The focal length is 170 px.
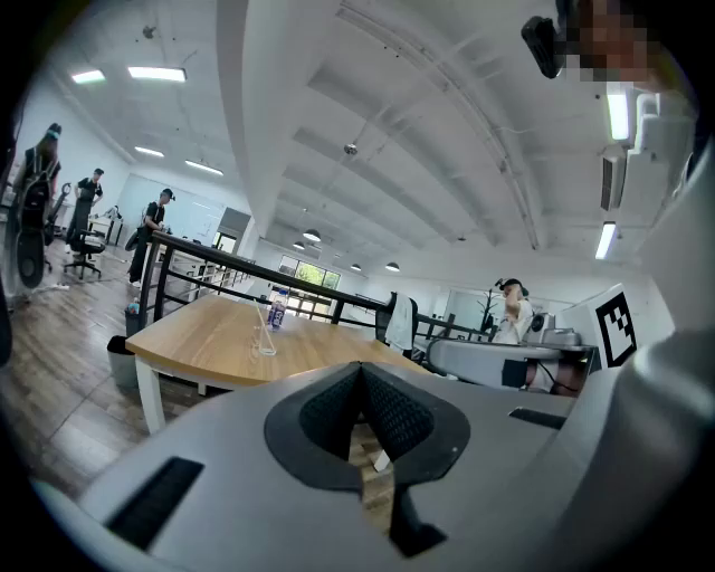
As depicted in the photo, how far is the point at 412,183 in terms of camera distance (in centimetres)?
356.7

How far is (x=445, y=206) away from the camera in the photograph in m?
3.92

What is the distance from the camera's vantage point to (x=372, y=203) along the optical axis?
484.1cm

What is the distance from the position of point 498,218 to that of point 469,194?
1.15m

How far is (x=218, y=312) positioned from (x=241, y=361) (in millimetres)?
446

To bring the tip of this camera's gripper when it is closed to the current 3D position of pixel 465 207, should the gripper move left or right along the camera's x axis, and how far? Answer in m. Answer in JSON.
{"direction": "right", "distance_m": 2.534}

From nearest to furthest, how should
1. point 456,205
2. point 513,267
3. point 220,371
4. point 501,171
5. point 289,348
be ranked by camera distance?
1. point 220,371
2. point 289,348
3. point 501,171
4. point 456,205
5. point 513,267

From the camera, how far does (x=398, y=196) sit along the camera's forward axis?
4.14 m

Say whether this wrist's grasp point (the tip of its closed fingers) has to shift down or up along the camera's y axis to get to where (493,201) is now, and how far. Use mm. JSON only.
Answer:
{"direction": "up", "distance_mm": 1963}

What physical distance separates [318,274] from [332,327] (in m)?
5.60

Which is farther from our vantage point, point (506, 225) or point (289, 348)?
point (506, 225)

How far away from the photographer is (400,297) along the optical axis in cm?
154.6

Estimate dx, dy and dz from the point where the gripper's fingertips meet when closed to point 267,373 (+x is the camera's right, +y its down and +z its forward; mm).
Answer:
(-282, 214, 322)

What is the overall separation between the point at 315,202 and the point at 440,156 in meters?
4.22

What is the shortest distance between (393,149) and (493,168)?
1.93 metres

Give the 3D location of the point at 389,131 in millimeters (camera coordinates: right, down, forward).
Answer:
(491, -2549, 2217)

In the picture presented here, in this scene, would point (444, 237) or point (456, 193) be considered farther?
point (444, 237)

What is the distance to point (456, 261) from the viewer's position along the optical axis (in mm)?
5728

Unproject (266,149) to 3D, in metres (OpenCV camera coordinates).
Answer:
(-1.407, -2.043, 1.950)

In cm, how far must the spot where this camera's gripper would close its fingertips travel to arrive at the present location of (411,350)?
156.3

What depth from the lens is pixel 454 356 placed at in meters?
0.12

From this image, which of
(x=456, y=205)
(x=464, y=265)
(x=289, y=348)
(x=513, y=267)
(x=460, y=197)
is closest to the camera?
(x=289, y=348)

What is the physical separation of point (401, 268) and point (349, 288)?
2.46m

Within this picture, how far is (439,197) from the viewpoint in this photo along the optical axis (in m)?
3.68

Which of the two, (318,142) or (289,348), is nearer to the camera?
(289,348)

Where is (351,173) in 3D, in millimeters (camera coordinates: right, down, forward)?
(-207, -2735, 3734)

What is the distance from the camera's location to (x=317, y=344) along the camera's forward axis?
0.82m
